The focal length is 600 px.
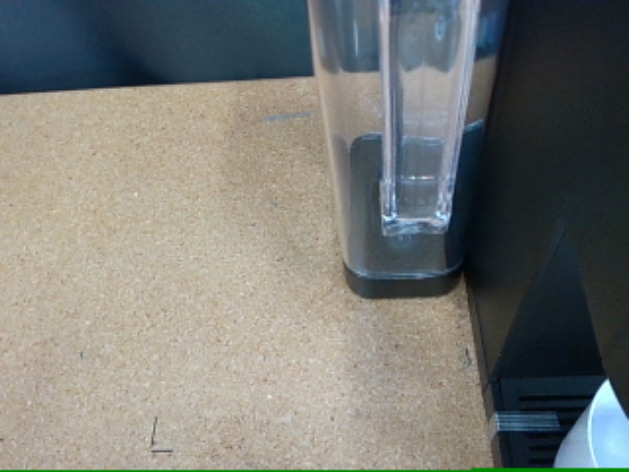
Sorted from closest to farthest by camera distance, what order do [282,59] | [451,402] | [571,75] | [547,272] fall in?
[571,75] → [547,272] → [451,402] → [282,59]

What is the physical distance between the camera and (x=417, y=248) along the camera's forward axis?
0.348 meters

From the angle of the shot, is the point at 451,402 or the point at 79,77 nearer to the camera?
the point at 451,402

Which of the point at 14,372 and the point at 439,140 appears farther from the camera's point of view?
the point at 14,372

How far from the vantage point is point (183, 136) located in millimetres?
488

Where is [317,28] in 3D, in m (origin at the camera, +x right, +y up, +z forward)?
(-0.003, 0.076, 0.223)

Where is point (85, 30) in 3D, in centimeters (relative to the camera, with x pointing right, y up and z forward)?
(-19.4, 16.6, 49.2)

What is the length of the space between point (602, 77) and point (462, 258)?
218mm

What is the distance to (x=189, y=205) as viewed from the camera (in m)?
0.450

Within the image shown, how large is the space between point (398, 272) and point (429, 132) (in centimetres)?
18.0

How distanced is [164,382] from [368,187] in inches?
7.34

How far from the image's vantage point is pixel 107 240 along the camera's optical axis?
1.442ft

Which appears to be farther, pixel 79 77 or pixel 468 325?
pixel 79 77

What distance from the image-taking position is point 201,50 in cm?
50.1

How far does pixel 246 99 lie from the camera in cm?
50.2

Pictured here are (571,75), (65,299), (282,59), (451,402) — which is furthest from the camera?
(282,59)

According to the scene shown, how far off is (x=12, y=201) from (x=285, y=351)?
9.93 inches

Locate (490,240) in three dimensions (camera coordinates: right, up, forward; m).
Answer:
(0.082, -0.003, 0.300)

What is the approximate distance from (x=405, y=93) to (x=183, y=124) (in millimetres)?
344

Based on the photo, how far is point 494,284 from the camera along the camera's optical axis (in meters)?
0.300

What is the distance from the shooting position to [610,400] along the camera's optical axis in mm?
260

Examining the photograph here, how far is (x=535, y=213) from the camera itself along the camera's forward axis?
0.223 m

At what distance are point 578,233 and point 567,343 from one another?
4.83 inches
